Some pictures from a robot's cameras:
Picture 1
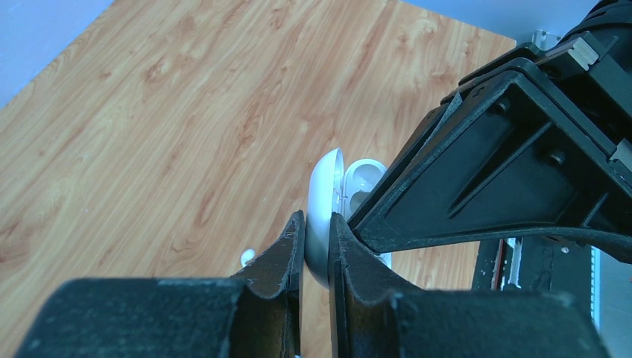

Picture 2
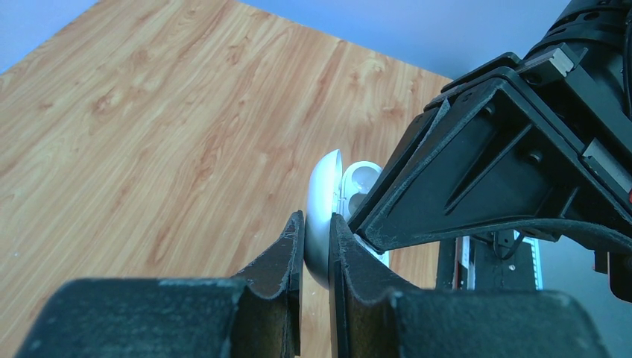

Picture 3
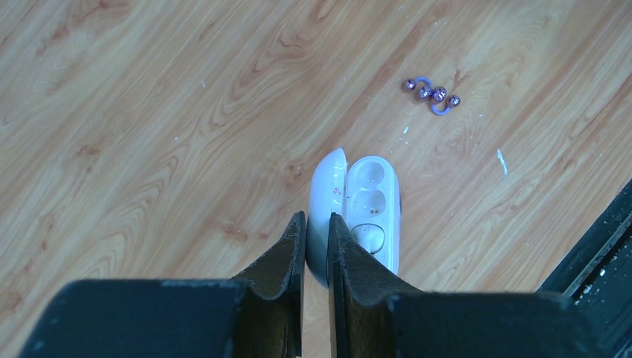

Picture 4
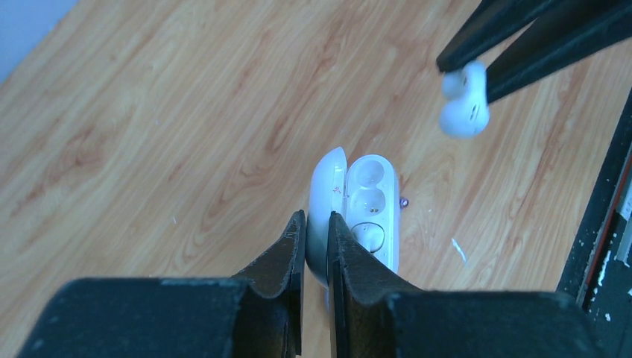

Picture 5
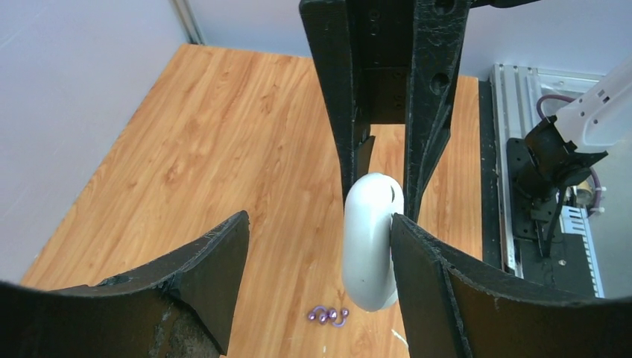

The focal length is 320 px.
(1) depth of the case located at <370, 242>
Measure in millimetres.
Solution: Around 147mm
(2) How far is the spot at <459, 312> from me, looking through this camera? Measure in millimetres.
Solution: Around 74mm
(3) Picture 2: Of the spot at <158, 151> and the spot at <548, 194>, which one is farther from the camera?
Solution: The spot at <158, 151>
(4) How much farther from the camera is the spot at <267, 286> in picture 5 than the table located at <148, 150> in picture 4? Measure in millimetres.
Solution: 102mm
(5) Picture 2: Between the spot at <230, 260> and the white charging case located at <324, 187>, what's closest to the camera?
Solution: The white charging case located at <324, 187>
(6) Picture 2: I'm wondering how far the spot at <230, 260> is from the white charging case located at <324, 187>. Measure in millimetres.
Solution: Around 309mm
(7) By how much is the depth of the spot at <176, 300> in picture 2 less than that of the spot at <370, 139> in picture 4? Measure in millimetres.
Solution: 363mm
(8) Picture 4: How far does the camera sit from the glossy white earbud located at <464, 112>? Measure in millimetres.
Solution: Around 105mm
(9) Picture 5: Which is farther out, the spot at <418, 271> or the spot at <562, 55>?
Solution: The spot at <562, 55>
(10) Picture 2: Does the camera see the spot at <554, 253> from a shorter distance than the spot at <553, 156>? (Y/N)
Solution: N
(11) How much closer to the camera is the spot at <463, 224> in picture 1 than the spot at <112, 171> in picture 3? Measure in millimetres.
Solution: 218mm
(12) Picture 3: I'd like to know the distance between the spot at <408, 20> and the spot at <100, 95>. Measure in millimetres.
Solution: Around 339mm
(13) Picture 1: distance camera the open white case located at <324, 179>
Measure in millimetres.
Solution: Around 143mm
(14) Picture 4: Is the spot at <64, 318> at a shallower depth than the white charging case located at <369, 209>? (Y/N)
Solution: Y
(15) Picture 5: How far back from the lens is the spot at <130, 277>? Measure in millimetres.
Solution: Around 75mm
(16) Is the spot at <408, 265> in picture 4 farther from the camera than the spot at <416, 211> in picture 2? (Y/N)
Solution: Y
